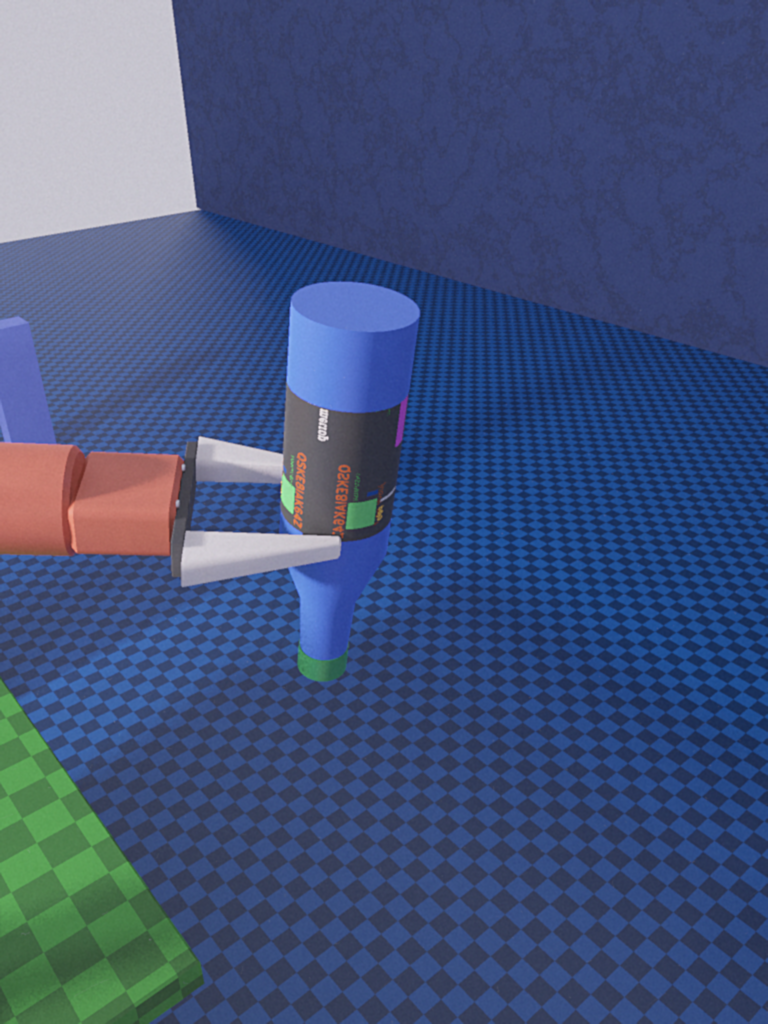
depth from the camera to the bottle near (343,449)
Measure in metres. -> The camera sees the bottle near (343,449) at a depth of 0.42 metres.
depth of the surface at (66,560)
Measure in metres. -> The camera sees the surface at (66,560) at a depth of 2.18 metres.
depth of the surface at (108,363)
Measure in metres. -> The camera sees the surface at (108,363) at a depth of 3.37 metres.
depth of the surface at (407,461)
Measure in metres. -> The camera sees the surface at (407,461) at a depth of 2.61 metres.
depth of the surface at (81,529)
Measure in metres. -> The camera sees the surface at (81,529) at a depth of 0.43 metres.
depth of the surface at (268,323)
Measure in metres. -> The camera sees the surface at (268,323) at a depth of 3.76 metres.
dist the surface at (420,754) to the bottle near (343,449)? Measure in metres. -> In the real scene, the surface at (420,754) and the bottle near (343,449) are separated by 1.27 metres, point to point.
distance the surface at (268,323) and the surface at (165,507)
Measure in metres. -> distance from the surface at (268,323) to the surface at (165,507) is roughly 3.44 metres
